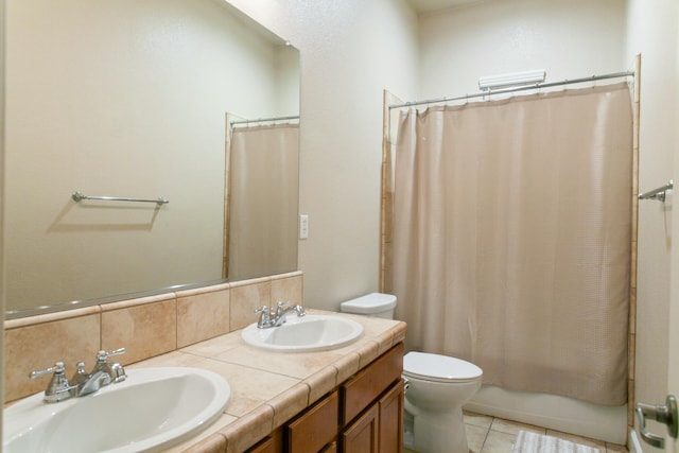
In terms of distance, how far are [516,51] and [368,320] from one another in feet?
8.50

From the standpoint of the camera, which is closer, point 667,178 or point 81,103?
point 81,103

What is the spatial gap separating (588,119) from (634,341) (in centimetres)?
129

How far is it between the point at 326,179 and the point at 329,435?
51.8 inches

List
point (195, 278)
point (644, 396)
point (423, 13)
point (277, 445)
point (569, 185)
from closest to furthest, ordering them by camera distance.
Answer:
point (277, 445), point (195, 278), point (644, 396), point (569, 185), point (423, 13)

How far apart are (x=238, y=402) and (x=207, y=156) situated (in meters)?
0.91

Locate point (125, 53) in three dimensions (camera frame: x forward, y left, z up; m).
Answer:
(1.14, 0.63, 0.51)

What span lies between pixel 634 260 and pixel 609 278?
0.53 feet

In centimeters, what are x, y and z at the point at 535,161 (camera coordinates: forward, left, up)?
(243, -123, 41)

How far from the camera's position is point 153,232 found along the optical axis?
1.25 m

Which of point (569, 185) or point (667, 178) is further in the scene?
point (569, 185)

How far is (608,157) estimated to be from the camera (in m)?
2.24

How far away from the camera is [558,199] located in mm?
2361

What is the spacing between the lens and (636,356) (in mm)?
2123

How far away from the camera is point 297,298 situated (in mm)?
1861

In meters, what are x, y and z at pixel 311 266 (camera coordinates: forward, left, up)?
(2.00, 0.15, -0.21)

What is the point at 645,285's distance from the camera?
1.91 m

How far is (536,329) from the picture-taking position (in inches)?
95.0

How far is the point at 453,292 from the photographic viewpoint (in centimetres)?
264

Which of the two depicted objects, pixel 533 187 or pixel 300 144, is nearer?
pixel 300 144

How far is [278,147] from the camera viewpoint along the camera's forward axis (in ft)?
5.90

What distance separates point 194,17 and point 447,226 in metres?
1.95

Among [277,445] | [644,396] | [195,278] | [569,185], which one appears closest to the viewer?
[277,445]
